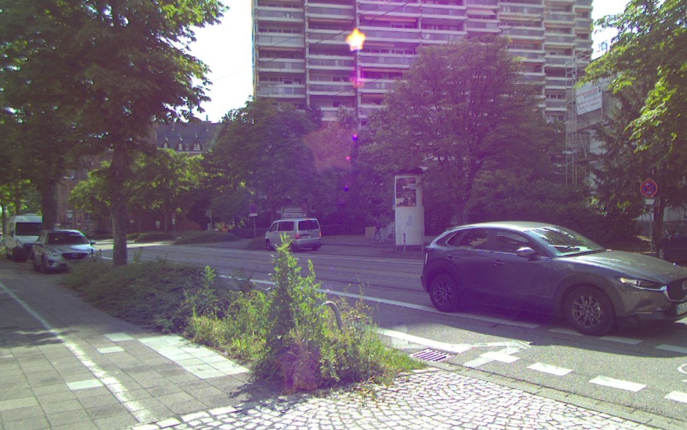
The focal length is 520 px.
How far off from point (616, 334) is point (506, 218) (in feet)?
73.7

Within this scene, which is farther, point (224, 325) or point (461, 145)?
point (461, 145)

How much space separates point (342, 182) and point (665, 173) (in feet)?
102

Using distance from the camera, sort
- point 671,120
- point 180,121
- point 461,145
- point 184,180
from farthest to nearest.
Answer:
point 184,180 → point 461,145 → point 671,120 → point 180,121

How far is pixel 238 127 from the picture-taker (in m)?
38.7

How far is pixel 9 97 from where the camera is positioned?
14216 mm

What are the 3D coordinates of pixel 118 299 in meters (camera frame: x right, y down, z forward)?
(-4.08, 1.47, 9.32)

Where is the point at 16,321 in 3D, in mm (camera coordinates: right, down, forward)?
(-5218, 1626, 8168)

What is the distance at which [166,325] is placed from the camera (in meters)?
7.74

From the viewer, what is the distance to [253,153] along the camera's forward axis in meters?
41.2

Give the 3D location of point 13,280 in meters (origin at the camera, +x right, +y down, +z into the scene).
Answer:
(-9.42, 1.80, 14.65)

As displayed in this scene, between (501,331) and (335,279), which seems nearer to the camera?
(501,331)

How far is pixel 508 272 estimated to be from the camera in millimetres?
8197

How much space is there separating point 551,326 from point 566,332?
15.0 inches

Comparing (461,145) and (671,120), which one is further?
(461,145)

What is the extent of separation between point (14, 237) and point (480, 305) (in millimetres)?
25657

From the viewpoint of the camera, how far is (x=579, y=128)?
36.7 meters

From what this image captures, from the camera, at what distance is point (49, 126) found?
20.8 meters

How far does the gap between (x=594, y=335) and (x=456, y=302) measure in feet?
9.91

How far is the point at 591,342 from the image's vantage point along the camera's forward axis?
6.73 m

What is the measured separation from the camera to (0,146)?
20.8 m

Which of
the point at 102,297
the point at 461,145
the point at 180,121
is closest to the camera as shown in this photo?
the point at 102,297

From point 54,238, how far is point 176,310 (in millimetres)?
15621
